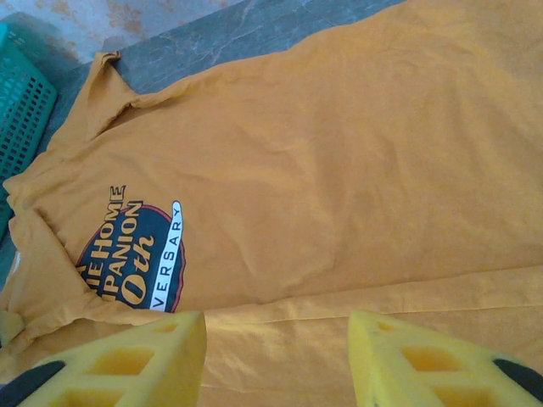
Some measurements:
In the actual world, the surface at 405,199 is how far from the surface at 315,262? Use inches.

3.2 in

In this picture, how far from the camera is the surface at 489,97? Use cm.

24.2 cm

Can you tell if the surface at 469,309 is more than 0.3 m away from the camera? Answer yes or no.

no

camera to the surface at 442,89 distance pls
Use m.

0.260 m

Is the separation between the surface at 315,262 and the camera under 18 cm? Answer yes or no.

no

